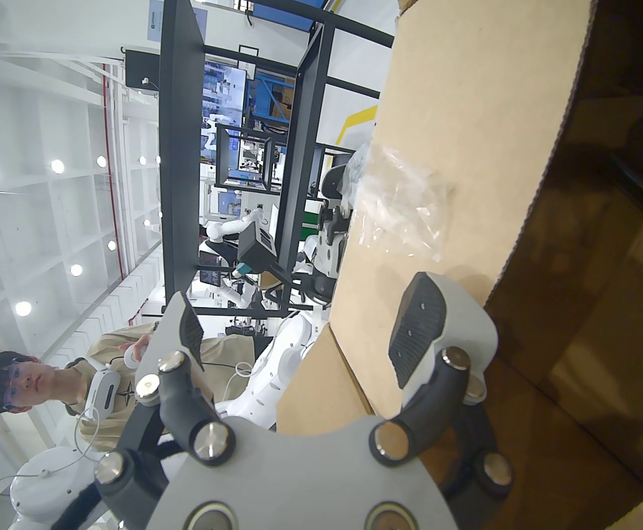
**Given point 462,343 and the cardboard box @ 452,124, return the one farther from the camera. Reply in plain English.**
The cardboard box @ 452,124 sits farther back.

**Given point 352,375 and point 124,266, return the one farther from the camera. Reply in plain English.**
Point 124,266 sits farther back.

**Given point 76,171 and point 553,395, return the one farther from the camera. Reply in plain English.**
Point 76,171 sits farther back.

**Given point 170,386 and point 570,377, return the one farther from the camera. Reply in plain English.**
Point 570,377 sits farther back.

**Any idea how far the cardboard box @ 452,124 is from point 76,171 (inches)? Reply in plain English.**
Just about 192.4 inches.

